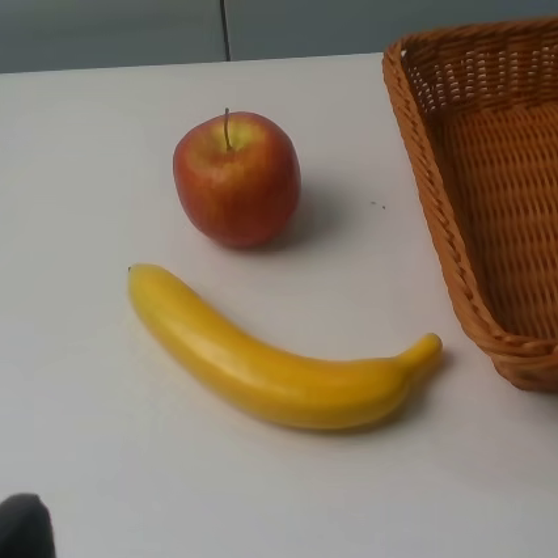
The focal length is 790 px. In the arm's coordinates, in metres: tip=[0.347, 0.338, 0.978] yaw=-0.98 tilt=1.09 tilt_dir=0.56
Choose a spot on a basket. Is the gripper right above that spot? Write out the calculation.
Basket: at (432, 195)
Going straight down, the gripper lands: below the image
Error right in the image ≈ 0.089 m
Error up in the image ≈ 0.286 m
Image right, in the arm's axes = (cos(yaw), sin(yaw)) = (cos(-0.98), sin(-0.98)) = (0.557, -0.830)
Image up, in the arm's axes = (-sin(yaw), cos(yaw)) = (0.830, 0.557)
Move = error right * image right + error up * image up = 0.089 * (0.557, -0.830) + 0.286 * (0.830, 0.557) = (0.287, 0.085) m
New position = tip + move = (0.347, 0.338) + (0.287, 0.085) = (0.634, 0.423) m
Length of the move = sqrt(0.287^2 + 0.085^2) = 0.299 m
Lined up (within 0.02 m)? 0.299 >= 0.02, so no
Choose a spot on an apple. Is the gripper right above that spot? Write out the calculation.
Apple: at (237, 178)
Going straight down, the gripper lands: below the image
Error right in the image ≈ -0.022 m
Error up in the image ≈ 0.305 m
Image right, in the arm's axes = (cos(yaw), sin(yaw)) = (cos(-0.98), sin(-0.98)) = (0.557, -0.830)
Image up, in the arm's axes = (-sin(yaw), cos(yaw)) = (0.830, 0.557)
Move = error right * image right + error up * image up = -0.022 * (0.557, -0.830) + 0.305 * (0.830, 0.557) = (0.241, 0.188) m
New position = tip + move = (0.347, 0.338) + (0.241, 0.188) = (0.588, 0.526) m
Length of the move = sqrt(0.241^2 + 0.188^2) = 0.306 m
Lined up (within 0.02 m)? 0.306 >= 0.02, so no
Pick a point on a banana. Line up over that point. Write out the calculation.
Banana: at (274, 360)
Going straight down, the gripper lands: below the image
Error right in the image ≈ 0.001 m
Error up in the image ≈ 0.196 m
Image right, in the arm's axes = (cos(yaw), sin(yaw)) = (cos(-0.98), sin(-0.98)) = (0.557, -0.830)
Image up, in the arm's axes = (-sin(yaw), cos(yaw)) = (0.830, 0.557)
Move = error right * image right + error up * image up = 0.001 * (0.557, -0.830) + 0.196 * (0.830, 0.557) = (0.163, 0.108) m
New position = tip + move = (0.347, 0.338) + (0.163, 0.108) = (0.510, 0.446) m
Length of the move = sqrt(0.163^2 + 0.108^2) = 0.196 m
Already lined up (within 0.02 m)? 0.196 >= 0.02, so no
